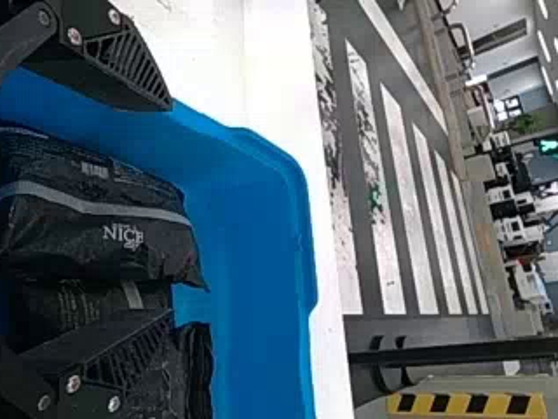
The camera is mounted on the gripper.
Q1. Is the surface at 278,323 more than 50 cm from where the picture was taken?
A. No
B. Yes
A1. A

